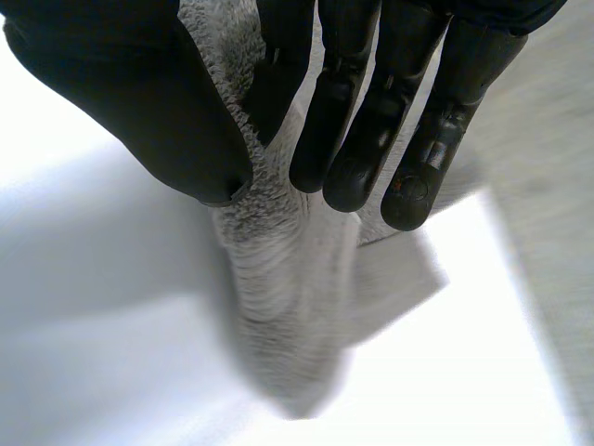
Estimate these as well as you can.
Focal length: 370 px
Q: Camera-to-point at (x=533, y=88) range in cm?
A: 54.9 cm
Q: Check whether the distance from the camera to the point at (x=469, y=217) is below 100 cm. Yes or no?
A: Yes
Q: Which one is more distant from the lens: the point at (x=467, y=300) or the point at (x=82, y=171)?
A: The point at (x=467, y=300)
Q: Looking at this photo, what's the depth of the point at (x=494, y=366) in cm?
A: 41.0 cm
Q: Please compare the point at (x=495, y=124) and the point at (x=522, y=388) and say which is nearer to the camera.
A: The point at (x=522, y=388)
Q: Estimate how far the point at (x=522, y=388) lies from the point at (x=494, y=366) in the physical scene. Use cm.
A: 8.0 cm
